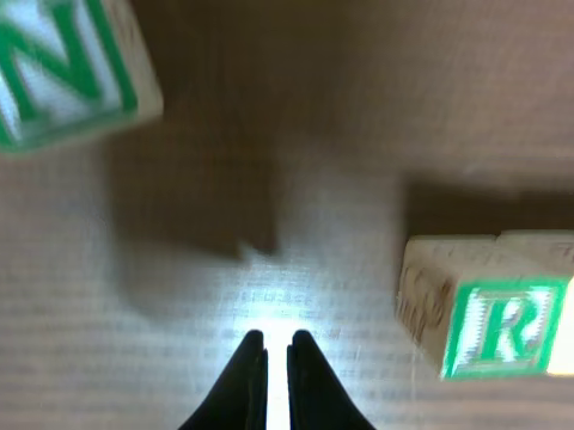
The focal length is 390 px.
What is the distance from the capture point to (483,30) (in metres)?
0.109

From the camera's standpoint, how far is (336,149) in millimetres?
112

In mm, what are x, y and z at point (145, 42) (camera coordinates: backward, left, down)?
(-98, 36, -44)

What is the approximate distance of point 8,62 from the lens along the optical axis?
6.9cm

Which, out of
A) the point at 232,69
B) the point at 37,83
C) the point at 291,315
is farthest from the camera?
the point at 291,315

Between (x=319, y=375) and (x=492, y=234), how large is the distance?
0.273ft

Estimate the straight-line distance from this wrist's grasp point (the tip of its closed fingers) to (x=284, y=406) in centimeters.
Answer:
5.0

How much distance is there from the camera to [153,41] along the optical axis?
0.098 metres

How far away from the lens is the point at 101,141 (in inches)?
4.04

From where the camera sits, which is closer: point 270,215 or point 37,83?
point 37,83

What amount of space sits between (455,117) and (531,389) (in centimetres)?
10.7

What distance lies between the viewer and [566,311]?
0.100 metres

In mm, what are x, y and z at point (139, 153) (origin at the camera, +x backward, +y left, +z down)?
(-105, 41, -17)

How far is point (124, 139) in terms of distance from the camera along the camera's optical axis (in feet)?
0.339

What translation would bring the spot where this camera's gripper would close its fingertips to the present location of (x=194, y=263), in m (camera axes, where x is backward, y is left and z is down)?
(-0.020, 0.023, -0.019)

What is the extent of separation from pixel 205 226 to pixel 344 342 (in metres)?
0.060

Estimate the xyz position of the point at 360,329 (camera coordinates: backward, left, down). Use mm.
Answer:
(-129, -24, 38)

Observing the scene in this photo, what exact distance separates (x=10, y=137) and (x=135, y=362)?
0.260ft

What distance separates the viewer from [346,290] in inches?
4.90

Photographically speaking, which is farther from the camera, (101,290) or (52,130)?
(101,290)

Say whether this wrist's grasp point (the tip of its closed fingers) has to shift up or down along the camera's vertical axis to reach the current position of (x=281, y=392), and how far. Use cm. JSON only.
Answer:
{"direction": "down", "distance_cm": 2.6}

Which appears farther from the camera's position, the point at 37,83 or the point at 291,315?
the point at 291,315

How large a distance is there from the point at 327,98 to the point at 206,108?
33 mm

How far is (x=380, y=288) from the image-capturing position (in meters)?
0.126

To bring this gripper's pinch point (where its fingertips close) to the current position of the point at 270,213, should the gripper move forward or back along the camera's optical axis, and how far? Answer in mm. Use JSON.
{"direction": "forward", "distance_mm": 19}

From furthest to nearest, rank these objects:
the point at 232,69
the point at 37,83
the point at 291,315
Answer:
the point at 291,315 > the point at 232,69 > the point at 37,83
